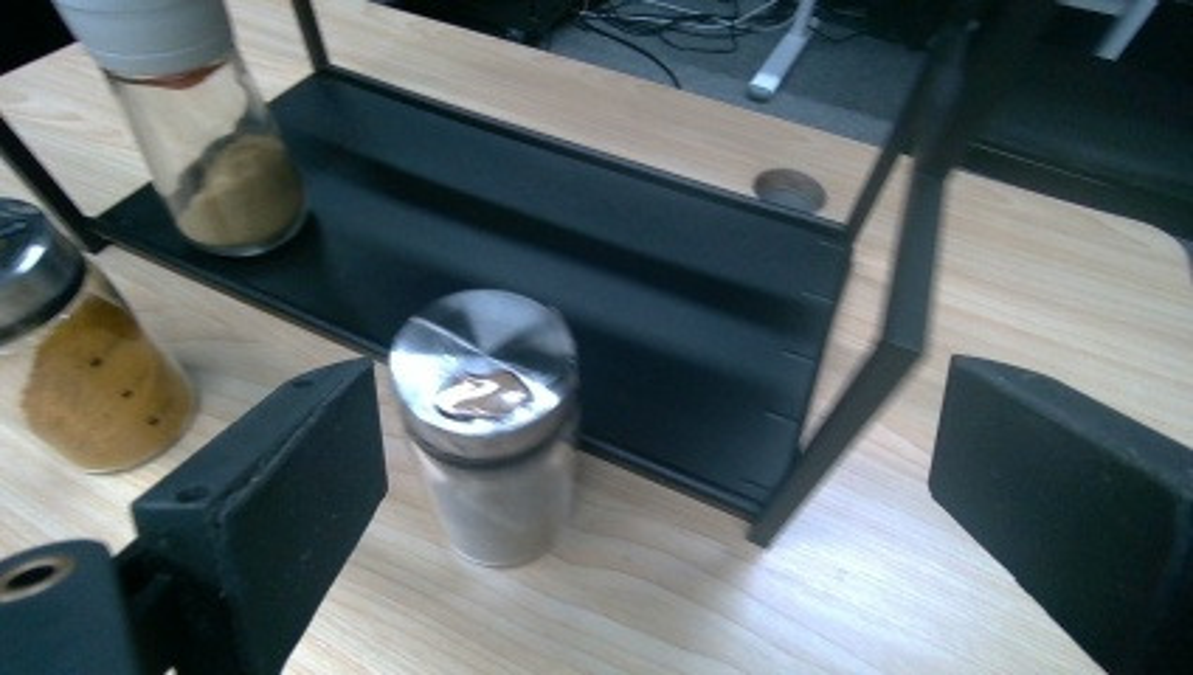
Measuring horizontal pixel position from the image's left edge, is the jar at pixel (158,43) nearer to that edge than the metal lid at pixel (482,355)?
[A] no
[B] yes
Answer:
B
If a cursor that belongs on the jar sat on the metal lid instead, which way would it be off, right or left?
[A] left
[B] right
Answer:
B
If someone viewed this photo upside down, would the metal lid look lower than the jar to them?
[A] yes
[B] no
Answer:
B
